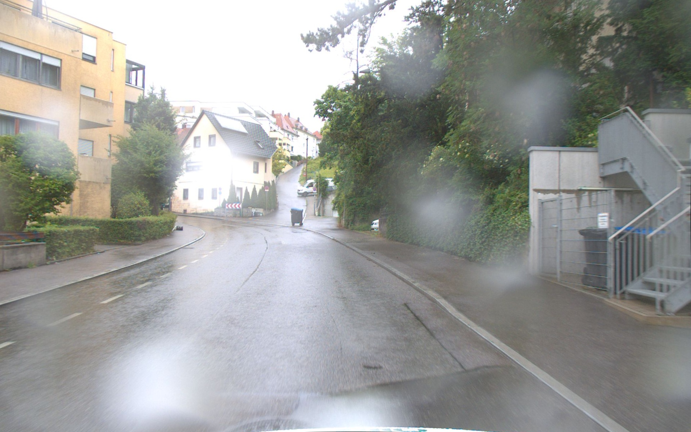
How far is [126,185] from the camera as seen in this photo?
31.6m

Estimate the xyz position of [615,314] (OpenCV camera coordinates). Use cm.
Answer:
(401, 147, 881)

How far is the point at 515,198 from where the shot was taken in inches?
570

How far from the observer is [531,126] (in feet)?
51.4

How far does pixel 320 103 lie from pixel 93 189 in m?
19.2

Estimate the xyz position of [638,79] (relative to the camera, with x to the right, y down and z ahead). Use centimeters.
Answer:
(798, -351, 1612)

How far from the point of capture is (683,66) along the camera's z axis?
598 inches

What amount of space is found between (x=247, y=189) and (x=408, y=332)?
5892 cm

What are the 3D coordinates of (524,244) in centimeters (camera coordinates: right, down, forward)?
(407, 73, 1368)

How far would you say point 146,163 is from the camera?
98.6 feet

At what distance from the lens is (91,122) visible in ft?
93.7

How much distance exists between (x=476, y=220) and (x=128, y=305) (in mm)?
10074

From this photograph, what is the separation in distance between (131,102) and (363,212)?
1897 cm

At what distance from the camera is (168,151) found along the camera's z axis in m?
31.7

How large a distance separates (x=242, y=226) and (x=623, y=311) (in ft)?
191

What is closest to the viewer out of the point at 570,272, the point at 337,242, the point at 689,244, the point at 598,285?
the point at 689,244

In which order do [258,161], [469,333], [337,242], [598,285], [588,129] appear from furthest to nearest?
[258,161] > [337,242] > [588,129] > [598,285] > [469,333]

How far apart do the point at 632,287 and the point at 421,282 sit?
13.6 feet

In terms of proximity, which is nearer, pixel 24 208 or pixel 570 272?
pixel 570 272

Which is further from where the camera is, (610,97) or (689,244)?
(610,97)

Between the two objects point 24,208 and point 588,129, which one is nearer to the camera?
point 588,129

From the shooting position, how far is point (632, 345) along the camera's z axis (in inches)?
269

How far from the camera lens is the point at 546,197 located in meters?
13.2
